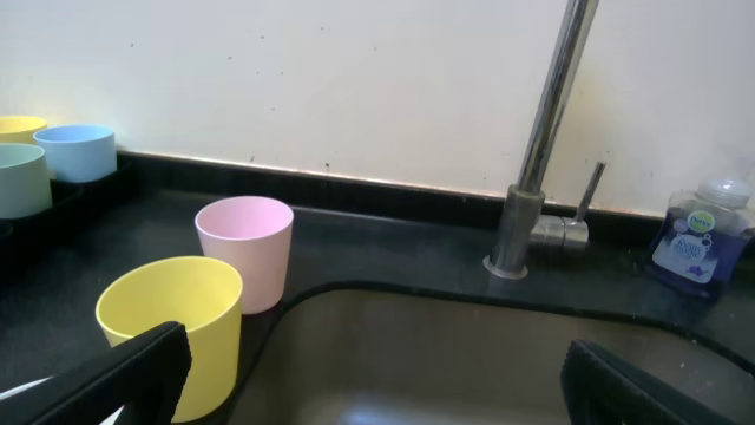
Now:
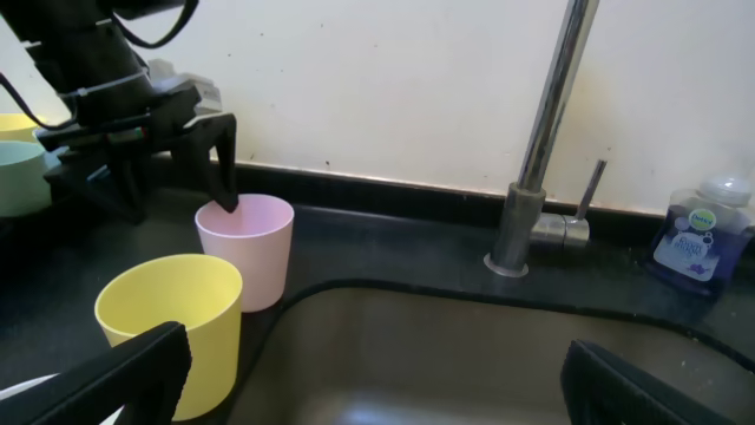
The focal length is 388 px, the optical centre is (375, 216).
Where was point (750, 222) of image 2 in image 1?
[749, 224]
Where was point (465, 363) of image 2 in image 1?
[465, 364]
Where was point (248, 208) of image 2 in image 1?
[247, 210]
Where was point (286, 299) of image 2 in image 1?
[285, 301]
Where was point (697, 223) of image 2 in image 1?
[696, 225]
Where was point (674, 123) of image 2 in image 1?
[672, 125]
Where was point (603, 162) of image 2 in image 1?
[602, 164]
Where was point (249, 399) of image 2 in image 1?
[249, 401]
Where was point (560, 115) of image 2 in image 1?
[560, 116]
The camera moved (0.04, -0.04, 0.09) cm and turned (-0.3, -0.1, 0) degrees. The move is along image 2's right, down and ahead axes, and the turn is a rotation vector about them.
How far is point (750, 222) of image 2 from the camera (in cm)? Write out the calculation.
In image 1: (749, 224)
Lens distortion: small
With the camera's turn undone = (749, 224) rotated by (0.3, 0.1, 0) degrees = (750, 222)
Disparity in x = 750 - 750 = 0 px, too small to triangulate
Depth ≈ 44.8 cm
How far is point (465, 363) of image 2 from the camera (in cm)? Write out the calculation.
In image 1: (465, 364)
Lens distortion: small
With the camera's turn undone = (465, 364) rotated by (0.3, 0.1, 0) degrees = (466, 362)
Disparity in x = 466 - 465 = 1 px, too small to triangulate
Depth ≈ 42.4 cm
